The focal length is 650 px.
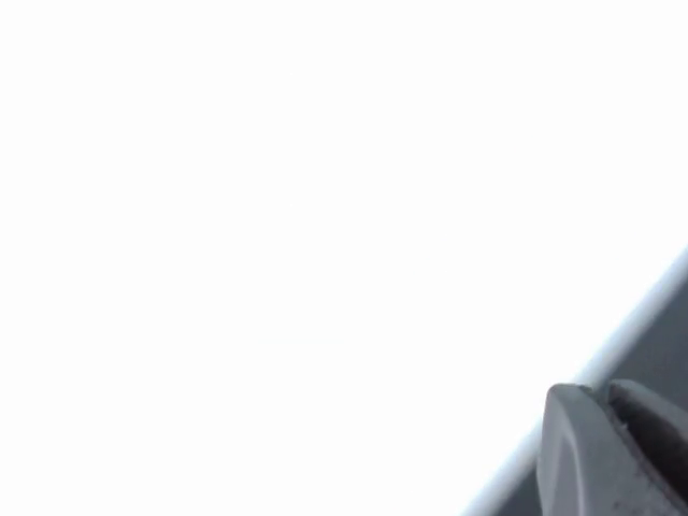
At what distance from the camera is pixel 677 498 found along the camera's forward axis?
0.077 metres

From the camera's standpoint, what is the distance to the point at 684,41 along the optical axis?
49.6 cm

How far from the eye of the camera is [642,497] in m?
0.077

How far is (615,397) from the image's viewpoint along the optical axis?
0.106 meters

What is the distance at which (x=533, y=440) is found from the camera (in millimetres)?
526

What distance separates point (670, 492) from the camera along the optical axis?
0.258ft

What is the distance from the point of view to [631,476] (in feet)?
0.267

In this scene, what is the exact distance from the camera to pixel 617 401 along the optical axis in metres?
0.104

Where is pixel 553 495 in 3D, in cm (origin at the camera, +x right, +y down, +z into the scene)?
(3.5, 3.7, 10.6)

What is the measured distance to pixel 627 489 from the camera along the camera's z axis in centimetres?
7.9
